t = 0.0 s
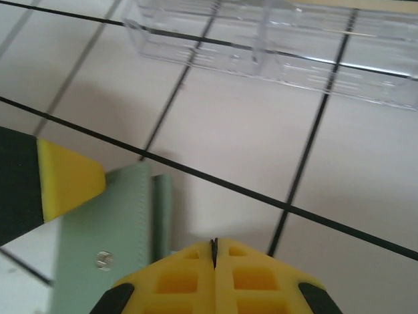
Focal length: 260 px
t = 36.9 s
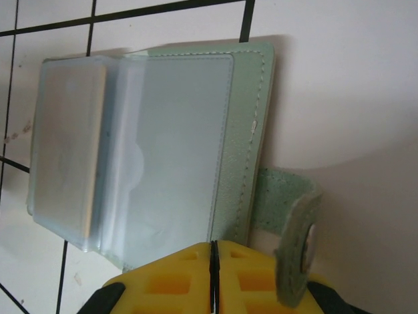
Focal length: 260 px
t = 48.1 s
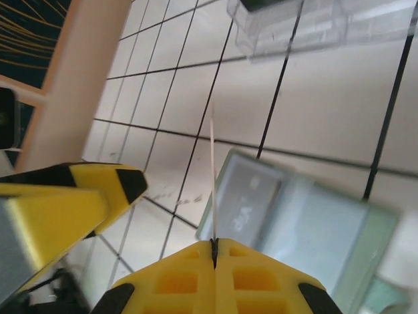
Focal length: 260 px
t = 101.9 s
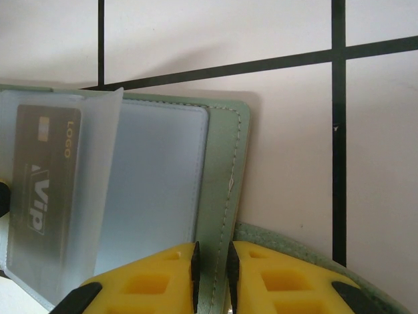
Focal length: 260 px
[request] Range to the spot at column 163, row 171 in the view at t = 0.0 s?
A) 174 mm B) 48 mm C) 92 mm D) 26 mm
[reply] A)
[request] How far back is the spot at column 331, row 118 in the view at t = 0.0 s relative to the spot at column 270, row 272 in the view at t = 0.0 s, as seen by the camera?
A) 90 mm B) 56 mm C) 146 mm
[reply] A)
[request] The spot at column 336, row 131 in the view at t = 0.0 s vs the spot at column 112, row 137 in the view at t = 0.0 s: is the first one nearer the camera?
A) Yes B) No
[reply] A)
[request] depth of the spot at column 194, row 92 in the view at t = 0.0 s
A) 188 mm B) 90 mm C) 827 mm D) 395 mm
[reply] A)
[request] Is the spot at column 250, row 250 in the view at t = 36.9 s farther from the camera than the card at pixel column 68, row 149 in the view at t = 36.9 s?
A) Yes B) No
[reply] B)
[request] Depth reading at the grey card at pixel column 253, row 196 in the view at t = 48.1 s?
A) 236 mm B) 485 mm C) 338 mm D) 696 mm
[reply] A)
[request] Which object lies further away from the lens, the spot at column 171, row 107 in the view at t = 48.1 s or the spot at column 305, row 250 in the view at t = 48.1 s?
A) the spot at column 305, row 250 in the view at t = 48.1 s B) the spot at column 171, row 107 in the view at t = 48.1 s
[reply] B)
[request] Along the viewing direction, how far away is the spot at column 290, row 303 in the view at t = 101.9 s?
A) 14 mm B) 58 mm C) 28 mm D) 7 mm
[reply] B)
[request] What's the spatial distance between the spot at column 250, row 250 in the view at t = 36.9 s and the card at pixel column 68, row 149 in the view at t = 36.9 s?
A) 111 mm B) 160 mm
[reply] A)
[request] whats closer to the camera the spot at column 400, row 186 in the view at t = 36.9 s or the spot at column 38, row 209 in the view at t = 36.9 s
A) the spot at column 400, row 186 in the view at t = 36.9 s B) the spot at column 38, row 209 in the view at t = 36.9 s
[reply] A)
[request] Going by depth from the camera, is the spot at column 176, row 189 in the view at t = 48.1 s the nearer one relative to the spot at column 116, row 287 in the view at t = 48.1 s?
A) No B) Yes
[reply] A)
